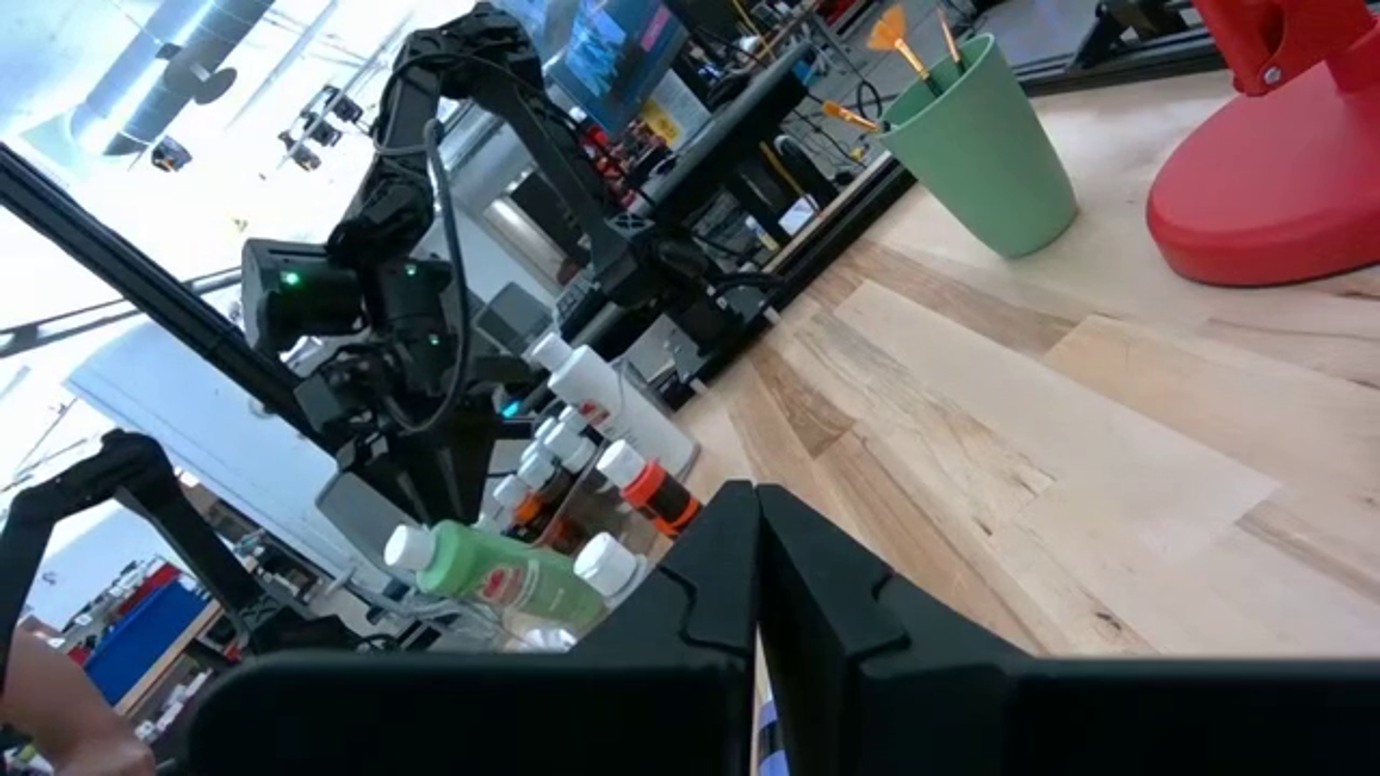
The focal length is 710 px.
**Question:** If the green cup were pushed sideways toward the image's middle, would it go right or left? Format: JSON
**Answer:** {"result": "left"}

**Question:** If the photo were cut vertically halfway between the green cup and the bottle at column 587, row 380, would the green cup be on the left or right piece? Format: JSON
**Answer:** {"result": "right"}

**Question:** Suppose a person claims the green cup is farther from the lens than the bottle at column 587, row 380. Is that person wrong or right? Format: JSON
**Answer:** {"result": "wrong"}

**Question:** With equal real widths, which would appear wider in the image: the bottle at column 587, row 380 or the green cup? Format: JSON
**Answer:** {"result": "the green cup"}

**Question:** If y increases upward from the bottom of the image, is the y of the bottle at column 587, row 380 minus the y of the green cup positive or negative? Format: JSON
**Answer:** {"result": "negative"}

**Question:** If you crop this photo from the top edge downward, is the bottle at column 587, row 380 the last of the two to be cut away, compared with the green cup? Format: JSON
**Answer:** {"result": "yes"}

